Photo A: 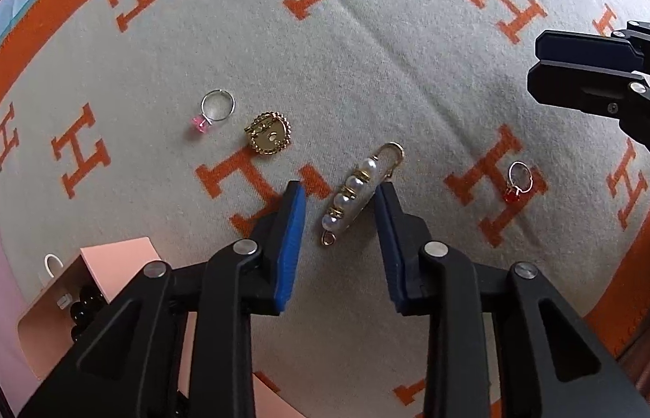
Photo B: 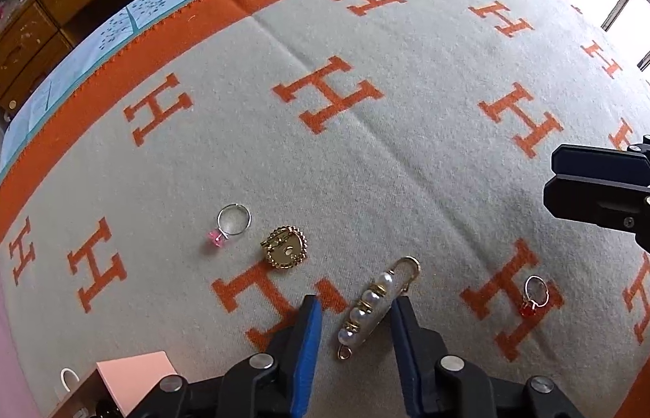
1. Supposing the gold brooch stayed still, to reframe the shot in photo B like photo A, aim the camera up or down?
Down
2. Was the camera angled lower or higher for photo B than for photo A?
Higher
